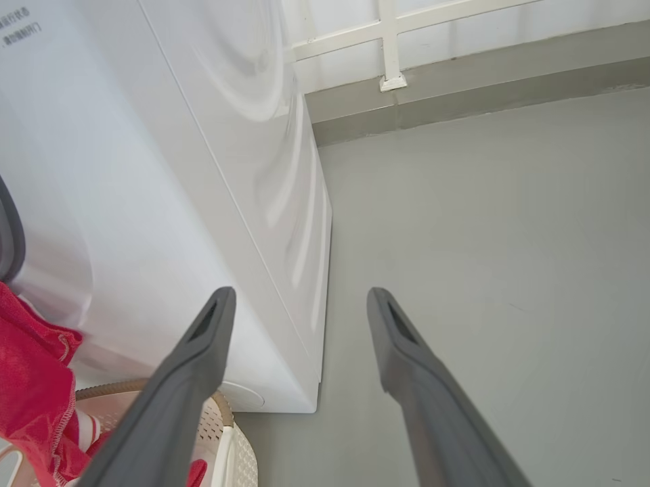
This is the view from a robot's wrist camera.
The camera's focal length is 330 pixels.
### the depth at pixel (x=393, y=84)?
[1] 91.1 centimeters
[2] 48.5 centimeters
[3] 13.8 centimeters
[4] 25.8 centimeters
1

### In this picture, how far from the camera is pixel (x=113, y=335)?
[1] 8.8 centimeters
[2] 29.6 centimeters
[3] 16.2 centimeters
2

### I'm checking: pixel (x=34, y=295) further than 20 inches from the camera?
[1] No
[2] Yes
1

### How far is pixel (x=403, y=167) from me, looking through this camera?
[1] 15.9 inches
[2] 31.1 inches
2

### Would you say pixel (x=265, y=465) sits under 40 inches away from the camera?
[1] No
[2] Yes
2

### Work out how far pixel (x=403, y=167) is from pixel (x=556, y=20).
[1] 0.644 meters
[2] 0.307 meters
1

